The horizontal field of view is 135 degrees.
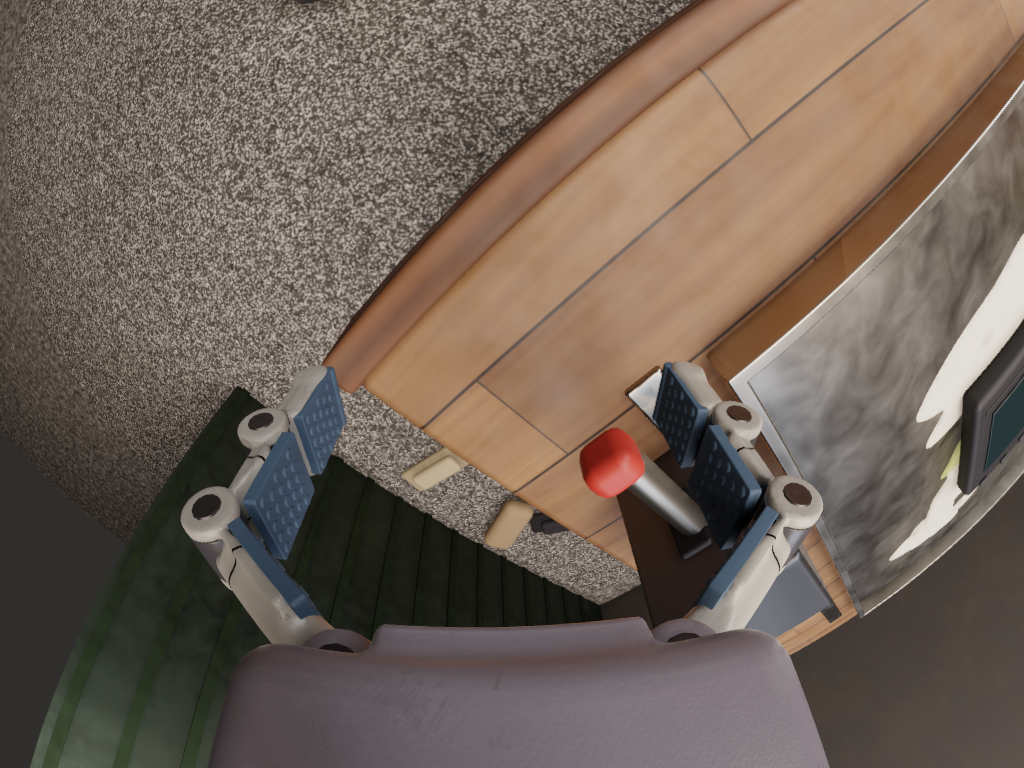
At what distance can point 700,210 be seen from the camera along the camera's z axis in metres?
0.216

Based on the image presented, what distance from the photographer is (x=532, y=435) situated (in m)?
0.295

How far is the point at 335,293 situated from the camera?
3.103 ft

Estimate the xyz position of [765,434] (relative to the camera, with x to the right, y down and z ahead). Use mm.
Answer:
(174, 35, 261)

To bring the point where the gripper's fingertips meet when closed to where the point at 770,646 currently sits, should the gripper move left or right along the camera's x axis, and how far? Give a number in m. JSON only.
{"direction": "right", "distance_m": 0.038}

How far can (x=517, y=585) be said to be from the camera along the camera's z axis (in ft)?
4.734

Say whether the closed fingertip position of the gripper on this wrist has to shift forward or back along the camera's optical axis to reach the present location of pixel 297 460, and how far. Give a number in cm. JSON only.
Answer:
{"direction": "back", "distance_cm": 3.6}

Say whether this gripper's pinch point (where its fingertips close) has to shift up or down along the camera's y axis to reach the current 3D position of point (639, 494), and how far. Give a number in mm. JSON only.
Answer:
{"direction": "down", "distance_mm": 57}

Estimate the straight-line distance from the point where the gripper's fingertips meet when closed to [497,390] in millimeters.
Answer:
135

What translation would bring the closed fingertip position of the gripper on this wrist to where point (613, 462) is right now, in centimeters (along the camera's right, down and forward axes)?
(4.8, 3.2, 4.4)

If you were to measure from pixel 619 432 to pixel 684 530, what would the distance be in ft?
0.324

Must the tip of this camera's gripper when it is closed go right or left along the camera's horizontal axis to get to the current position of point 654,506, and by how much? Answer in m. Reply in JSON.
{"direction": "right", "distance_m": 0.084}

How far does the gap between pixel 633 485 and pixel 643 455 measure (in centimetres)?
1.7

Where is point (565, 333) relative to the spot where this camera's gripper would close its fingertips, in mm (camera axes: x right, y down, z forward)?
(36, -32, 115)

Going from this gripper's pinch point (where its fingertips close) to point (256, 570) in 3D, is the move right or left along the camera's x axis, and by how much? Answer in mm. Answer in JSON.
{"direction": "left", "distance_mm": 44}

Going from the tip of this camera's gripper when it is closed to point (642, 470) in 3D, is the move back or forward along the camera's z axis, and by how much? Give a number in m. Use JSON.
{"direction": "forward", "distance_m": 0.048}

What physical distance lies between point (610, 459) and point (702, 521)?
0.106 m

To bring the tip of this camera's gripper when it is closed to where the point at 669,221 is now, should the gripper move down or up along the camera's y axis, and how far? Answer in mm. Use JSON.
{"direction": "up", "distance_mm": 93}

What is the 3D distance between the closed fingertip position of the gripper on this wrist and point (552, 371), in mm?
132

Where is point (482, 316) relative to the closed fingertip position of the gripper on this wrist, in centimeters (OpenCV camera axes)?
(-1.3, -4.1, 10.7)
